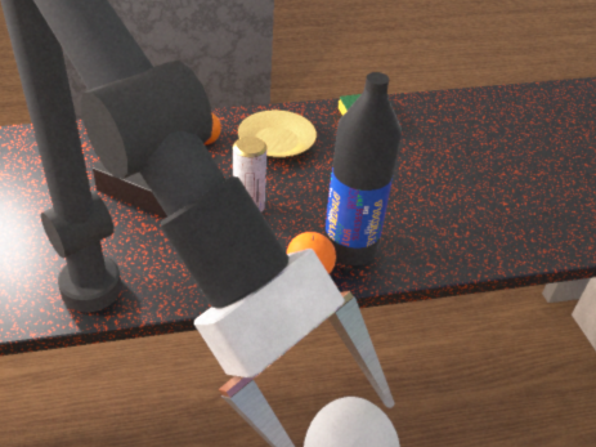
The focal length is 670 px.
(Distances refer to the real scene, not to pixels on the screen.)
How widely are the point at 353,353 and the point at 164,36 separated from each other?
2213mm

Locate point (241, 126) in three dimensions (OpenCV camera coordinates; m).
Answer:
(-0.109, -0.185, 1.268)

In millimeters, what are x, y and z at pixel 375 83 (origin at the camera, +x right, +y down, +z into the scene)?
(99, -181, 862)

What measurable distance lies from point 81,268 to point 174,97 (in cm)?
51.6

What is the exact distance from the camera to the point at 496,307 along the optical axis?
2.211 m

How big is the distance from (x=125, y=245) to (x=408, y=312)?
1.304m

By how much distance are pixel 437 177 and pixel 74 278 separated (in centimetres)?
66.1

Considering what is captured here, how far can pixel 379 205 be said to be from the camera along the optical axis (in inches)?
38.48

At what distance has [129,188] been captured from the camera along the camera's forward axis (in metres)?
1.097

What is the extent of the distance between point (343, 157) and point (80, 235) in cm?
36.9

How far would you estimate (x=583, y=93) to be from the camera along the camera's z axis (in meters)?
1.466

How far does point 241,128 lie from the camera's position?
1.266 metres

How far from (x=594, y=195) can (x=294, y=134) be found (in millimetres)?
549

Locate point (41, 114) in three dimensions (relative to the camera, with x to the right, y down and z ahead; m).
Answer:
(-0.291, -0.124, 0.739)

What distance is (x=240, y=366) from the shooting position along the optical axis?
1.546ft

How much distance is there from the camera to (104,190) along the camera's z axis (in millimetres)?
1130

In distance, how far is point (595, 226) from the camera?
3.798 ft

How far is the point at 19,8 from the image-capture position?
0.653 meters
